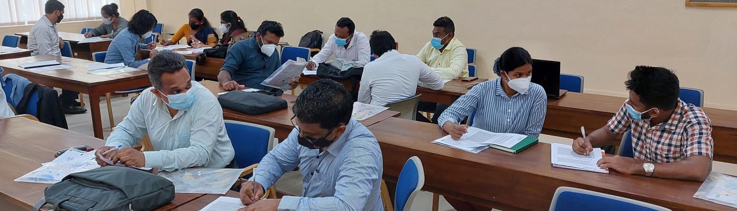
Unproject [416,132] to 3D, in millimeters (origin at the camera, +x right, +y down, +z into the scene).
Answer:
(244, 139, 2637)

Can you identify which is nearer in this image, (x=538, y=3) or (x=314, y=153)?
(x=314, y=153)

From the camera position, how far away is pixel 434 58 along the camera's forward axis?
15.4ft

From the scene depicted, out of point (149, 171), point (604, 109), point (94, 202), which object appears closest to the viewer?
point (94, 202)

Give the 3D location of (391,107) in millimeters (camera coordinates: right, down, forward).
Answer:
(161, 16, 3533)

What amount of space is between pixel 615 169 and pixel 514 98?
74 centimetres

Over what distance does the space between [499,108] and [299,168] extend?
1256 mm

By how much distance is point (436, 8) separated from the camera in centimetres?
647

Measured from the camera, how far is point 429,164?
2336mm

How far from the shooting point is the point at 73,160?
2.11m

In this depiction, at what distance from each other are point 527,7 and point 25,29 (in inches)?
296

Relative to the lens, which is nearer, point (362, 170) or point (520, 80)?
point (362, 170)

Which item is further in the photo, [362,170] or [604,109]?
[604,109]

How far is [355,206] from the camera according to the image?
5.09ft

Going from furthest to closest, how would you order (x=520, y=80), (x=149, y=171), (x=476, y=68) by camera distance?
(x=476, y=68) → (x=520, y=80) → (x=149, y=171)

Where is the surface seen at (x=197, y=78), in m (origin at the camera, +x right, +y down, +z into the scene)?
(-1.83, -0.28, 5.52)

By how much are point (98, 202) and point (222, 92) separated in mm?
2072

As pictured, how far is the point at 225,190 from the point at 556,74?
2.43 meters

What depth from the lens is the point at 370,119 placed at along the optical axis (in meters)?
2.90

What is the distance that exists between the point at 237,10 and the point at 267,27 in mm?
4538

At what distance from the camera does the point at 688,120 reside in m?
2.00

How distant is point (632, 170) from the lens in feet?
6.51

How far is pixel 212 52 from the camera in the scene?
17.4 ft
